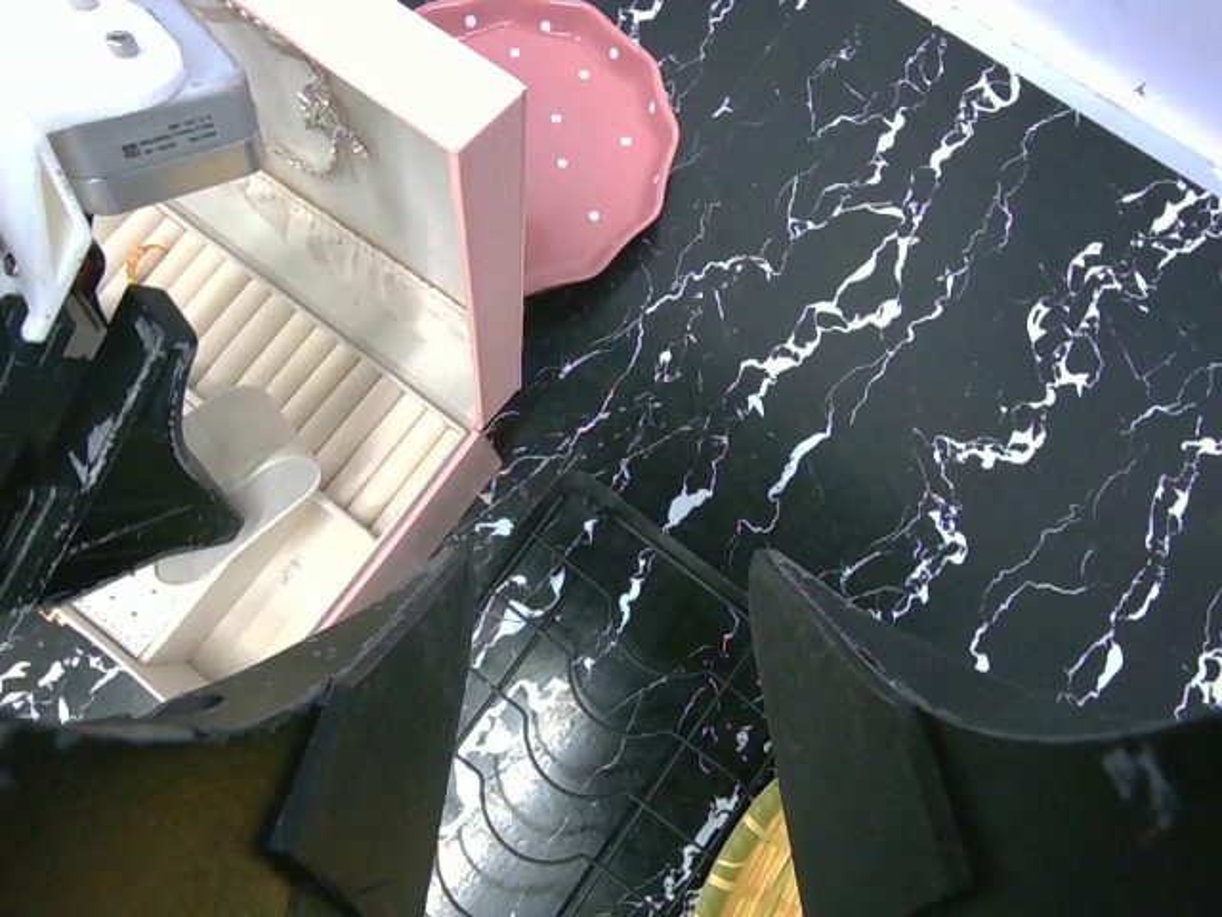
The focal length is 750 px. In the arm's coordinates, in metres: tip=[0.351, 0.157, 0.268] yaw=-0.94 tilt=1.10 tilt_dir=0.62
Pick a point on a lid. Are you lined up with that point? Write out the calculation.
Lid: at (396, 247)
Spot straight below the gripper: (606, 612)
Gap right in the image ~ -0.078 m
Gap up in the image ~ 0.129 m
Image right, in the arm's axes = (cos(yaw), sin(yaw)) = (cos(-0.94), sin(-0.94)) = (0.590, -0.808)
Image up, in the arm's axes = (-sin(yaw), cos(yaw)) = (0.808, 0.590)
Move = gap right * image right + gap up * image up = -0.078 * (0.590, -0.808) + 0.129 * (0.808, 0.590) = (0.058, 0.139) m
New position = tip + move = (0.351, 0.157) + (0.058, 0.139) = (0.409, 0.296) m
Length of the move = sqrt(0.058**2 + 0.139**2) = 0.151 m
Lined up (within 0.02 m)? 0.151 >= 0.02, so no
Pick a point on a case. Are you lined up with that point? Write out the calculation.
Case: at (354, 295)
Spot straight below the gripper: (606, 612)
Gap right in the image ~ -0.108 m
Gap up in the image ~ 0.131 m
Image right, in the arm's axes = (cos(yaw), sin(yaw)) = (cos(-0.94), sin(-0.94)) = (0.590, -0.808)
Image up, in the arm's axes = (-sin(yaw), cos(yaw)) = (0.808, 0.590)
Move = gap right * image right + gap up * image up = -0.108 * (0.590, -0.808) + 0.131 * (0.808, 0.590) = (0.042, 0.165) m
New position = tip + move = (0.351, 0.157) + (0.042, 0.165) = (0.393, 0.322) m
Length of the move = sqrt(0.042**2 + 0.165**2) = 0.170 m
Lined up (within 0.02 m)? 0.170 >= 0.02, so no
